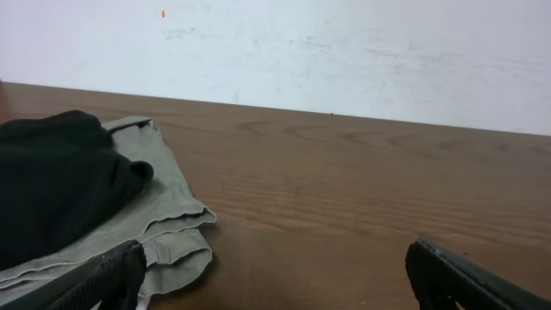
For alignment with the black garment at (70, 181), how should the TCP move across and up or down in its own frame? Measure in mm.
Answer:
159 millimeters left, 39 millimeters down
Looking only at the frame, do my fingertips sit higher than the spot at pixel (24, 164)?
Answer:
no
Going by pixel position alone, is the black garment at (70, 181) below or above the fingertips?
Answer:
above
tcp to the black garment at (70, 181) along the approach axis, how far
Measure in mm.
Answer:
approx. 111 millimeters
